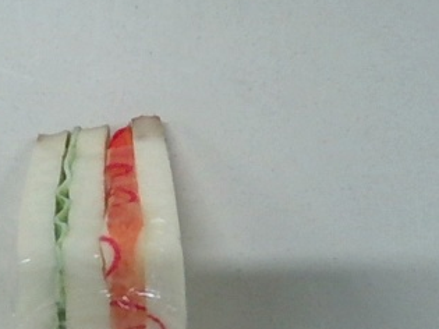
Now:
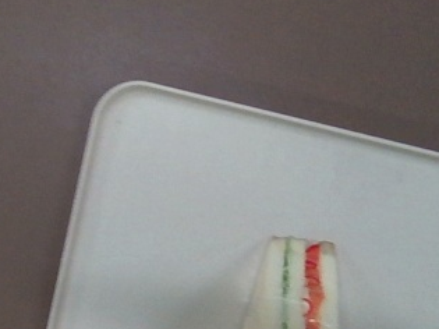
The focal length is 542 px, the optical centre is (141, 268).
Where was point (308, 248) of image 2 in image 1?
[111, 140]
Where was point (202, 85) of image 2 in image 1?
out of view
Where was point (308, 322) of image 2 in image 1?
[116, 286]
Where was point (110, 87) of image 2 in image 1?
out of view
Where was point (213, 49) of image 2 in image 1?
out of view
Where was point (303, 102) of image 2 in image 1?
out of view
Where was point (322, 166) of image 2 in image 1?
out of view
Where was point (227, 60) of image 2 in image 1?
out of view
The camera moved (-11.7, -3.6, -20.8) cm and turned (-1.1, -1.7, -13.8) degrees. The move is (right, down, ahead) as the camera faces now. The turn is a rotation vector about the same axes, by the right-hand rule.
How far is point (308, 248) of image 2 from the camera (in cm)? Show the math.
Match in image 1: (111, 140)
Lens distortion: small
With the camera's turn undone = (111, 140) rotated by (1.1, 1.7, 13.8) degrees = (160, 128)
Disparity in x = 160 - 308 = -148 px
Pixels from centre = 160 - 141 = 19 px
Depth = (focal length × move right - pixels from centre × move ahead) / disparity = (542 × (-11.7) - 19 × (-20.8)) / (-148) = (-6341.4 - (-395.2)) / (-148) = -5946.2 / (-148) = 40.2 cm
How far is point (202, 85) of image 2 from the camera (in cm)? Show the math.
Match in image 1: out of view, so can't triangulate
Estimated depth ≈ 39.8 cm
